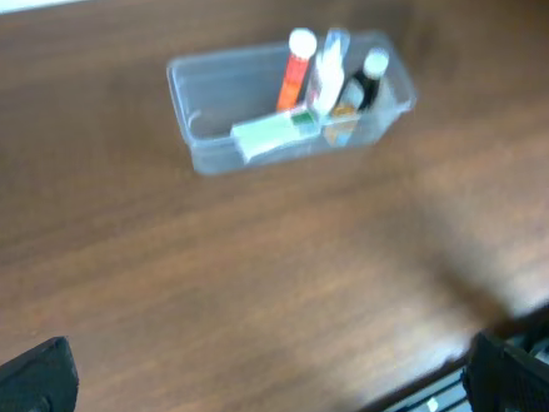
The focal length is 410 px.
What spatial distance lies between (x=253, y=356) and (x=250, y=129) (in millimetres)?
301

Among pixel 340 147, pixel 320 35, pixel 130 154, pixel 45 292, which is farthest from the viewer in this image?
pixel 320 35

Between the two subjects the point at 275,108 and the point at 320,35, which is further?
the point at 320,35

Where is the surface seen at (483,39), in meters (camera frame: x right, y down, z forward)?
(0.396, -0.315, 0.769)

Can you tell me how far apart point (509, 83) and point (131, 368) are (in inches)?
30.12

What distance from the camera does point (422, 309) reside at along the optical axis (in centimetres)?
54.0

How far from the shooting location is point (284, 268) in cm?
53.7

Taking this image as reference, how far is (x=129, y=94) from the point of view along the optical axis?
613 millimetres

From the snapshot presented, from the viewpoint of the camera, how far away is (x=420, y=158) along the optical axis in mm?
638

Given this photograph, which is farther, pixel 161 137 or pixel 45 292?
pixel 161 137

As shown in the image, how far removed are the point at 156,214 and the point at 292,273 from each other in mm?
196

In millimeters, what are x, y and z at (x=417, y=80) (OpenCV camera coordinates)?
(246, -215, 702)

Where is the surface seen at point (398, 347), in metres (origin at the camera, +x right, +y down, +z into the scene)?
(0.159, 0.181, 0.515)

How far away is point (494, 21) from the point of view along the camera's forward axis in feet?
2.60

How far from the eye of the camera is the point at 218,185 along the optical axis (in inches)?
22.52

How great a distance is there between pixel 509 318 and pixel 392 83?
0.37m

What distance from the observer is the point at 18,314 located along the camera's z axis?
469mm

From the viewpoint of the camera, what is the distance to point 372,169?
2.026 feet

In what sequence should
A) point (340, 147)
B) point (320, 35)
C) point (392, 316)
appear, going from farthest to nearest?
point (320, 35) > point (340, 147) > point (392, 316)

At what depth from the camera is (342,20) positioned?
29.01 inches

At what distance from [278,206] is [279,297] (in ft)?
0.42

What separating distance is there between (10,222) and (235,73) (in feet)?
1.16

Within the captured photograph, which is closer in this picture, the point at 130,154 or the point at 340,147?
the point at 130,154
